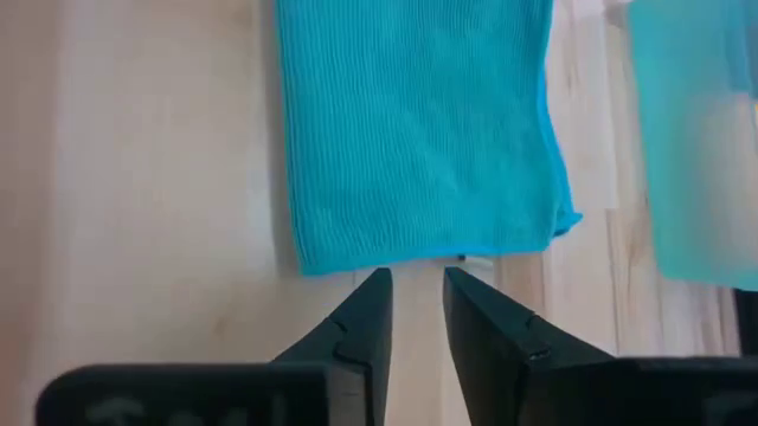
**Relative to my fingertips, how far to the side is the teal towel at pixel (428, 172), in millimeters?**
11 mm right

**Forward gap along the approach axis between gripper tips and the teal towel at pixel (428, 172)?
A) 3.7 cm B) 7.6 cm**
B

